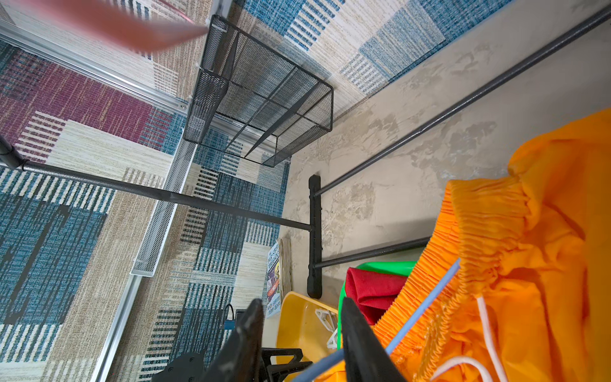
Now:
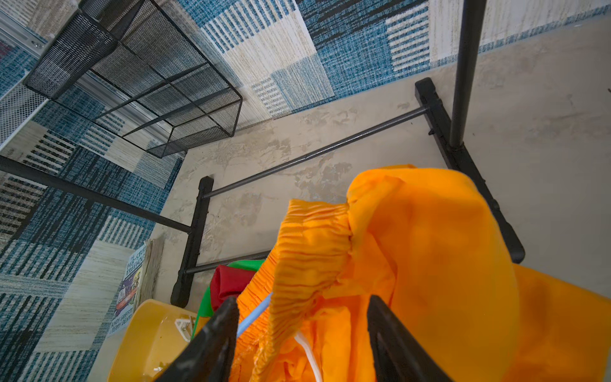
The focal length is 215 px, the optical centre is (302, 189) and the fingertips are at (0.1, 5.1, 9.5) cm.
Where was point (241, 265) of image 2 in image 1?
[373, 268]
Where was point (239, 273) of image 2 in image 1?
[374, 276]
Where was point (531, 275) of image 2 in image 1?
out of view
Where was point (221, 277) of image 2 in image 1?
[355, 280]
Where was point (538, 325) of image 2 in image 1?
out of view
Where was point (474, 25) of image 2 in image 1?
out of view
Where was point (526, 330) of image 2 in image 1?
out of view
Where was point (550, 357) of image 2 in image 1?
out of view
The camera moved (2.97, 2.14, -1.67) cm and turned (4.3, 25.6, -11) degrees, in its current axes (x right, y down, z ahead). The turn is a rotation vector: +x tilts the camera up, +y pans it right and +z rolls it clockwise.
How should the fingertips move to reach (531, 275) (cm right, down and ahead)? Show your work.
In image 1: out of view, so can't triangulate
Estimated depth ≈ 14.7 cm
Right of the camera ≈ 15.8 cm
Down from the camera ≈ 5.5 cm
Offset = (right, down, depth) - fingertips = (15.8, 5.5, 14.7) - (0.1, 5.1, 9.5) = (15.7, 0.4, 5.2) cm
Is that point where the fingertips would close? no
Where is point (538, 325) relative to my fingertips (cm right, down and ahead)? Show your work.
In image 1: out of view, so can't triangulate
Estimated depth ≈ 13.8 cm
Right of the camera ≈ 15.2 cm
Down from the camera ≈ 8.2 cm
Offset = (right, down, depth) - fingertips = (15.2, 8.2, 13.8) - (0.1, 5.1, 9.5) = (15.1, 3.1, 4.3) cm
Is that point where the fingertips would close? no
